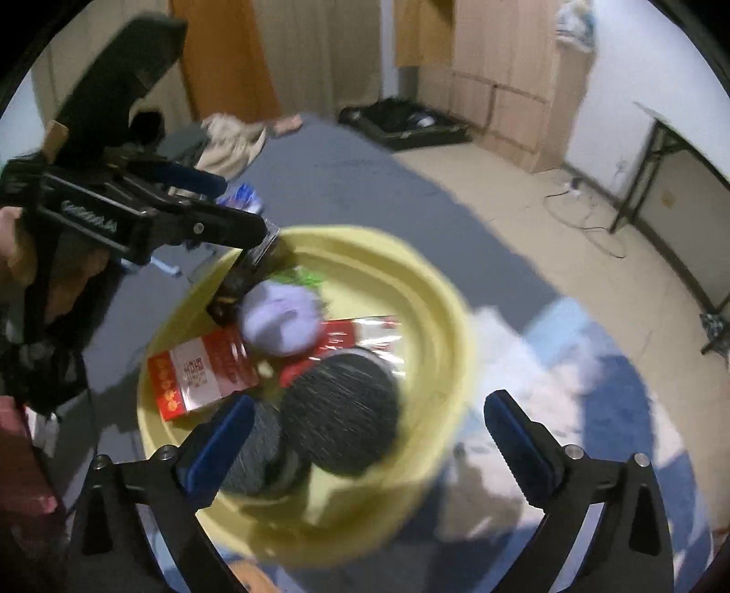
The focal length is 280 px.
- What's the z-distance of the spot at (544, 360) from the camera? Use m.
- 0.200 meters
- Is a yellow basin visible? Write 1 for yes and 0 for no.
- 1
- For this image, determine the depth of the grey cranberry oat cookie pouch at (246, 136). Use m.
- I don't see the grey cranberry oat cookie pouch anywhere in the frame.
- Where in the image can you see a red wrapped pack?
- (365, 331)
